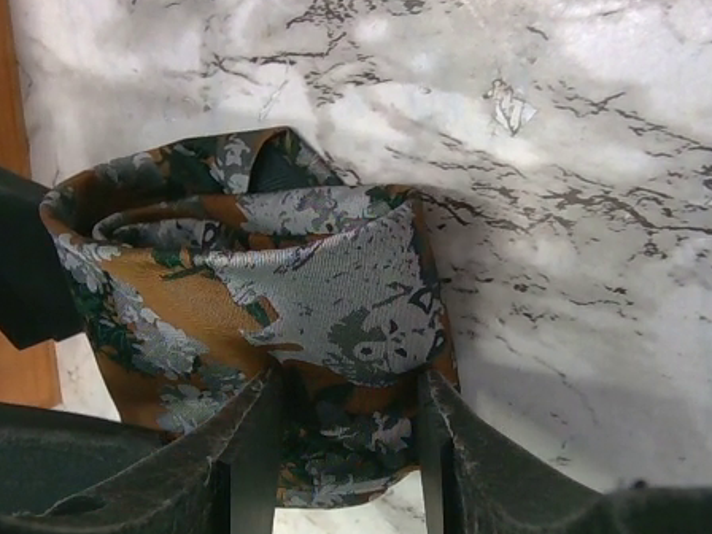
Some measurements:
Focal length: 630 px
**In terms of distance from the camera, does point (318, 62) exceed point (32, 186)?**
no

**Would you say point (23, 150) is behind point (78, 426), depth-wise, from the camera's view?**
yes

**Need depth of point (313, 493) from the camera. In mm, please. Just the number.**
153

